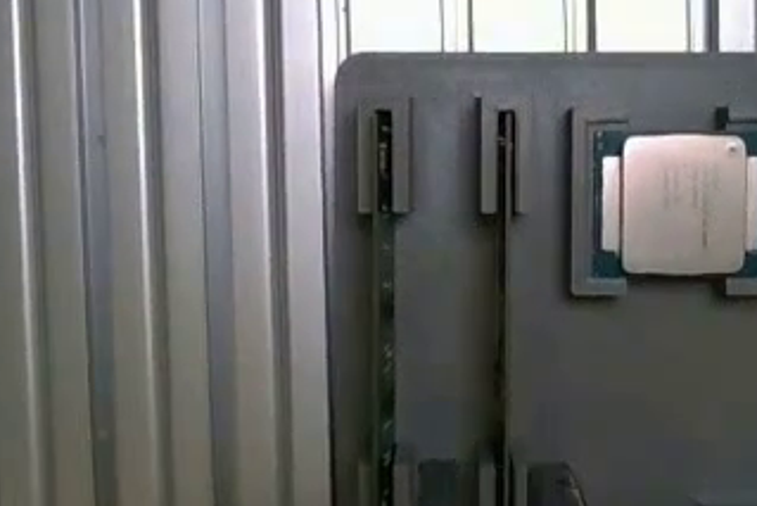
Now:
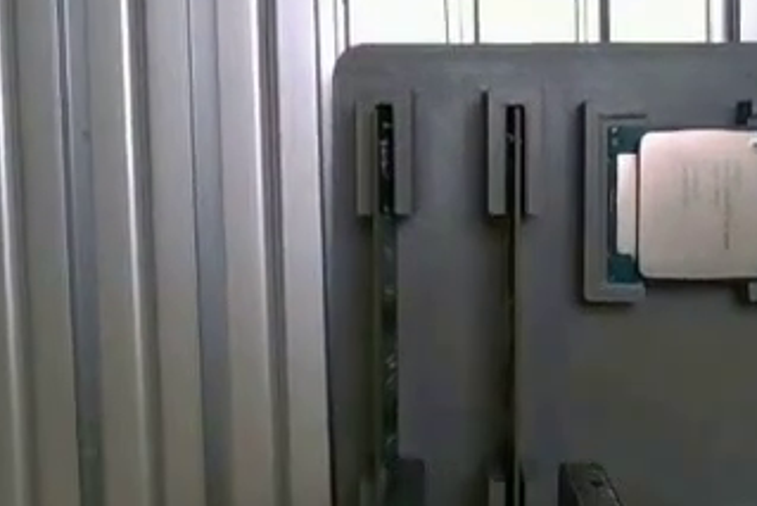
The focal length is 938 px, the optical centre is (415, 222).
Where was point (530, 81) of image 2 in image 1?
[521, 88]
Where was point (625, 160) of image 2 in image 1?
[610, 163]
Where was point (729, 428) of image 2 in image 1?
[707, 416]
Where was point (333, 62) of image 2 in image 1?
[335, 70]
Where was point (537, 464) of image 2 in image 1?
[526, 450]
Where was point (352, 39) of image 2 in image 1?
[353, 47]
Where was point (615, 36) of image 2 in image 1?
[602, 46]
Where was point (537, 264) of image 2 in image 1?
[527, 261]
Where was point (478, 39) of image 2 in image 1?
[472, 48]
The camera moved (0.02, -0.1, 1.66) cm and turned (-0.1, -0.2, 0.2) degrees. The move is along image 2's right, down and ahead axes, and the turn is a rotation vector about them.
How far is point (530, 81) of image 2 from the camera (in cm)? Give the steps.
In image 1: (521, 88)
Lens distortion: small
Corrected for the turn = (521, 88) rotated by (0.1, 0.2, -0.2) degrees = (524, 86)
Parallax in x = 524 - 530 = -6 px, too small to triangulate
Depth by eye: about 27.6 cm
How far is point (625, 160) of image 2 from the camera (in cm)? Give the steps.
In image 1: (610, 163)
Lens distortion: small
Corrected for the turn = (610, 163) rotated by (0.1, 0.2, -0.2) degrees = (613, 161)
Parallax in x = 613 - 625 = -12 px
Pixels from centre = 613 - 415 = 198 px
Depth = (focal length * move right - pixels from centre * move ahead) / parallax = (938 * 0.02 - 198 * 1.66) / (-12) = (18.76 - 328.68) / (-12) = -309.92 / (-12) = 25.8 cm
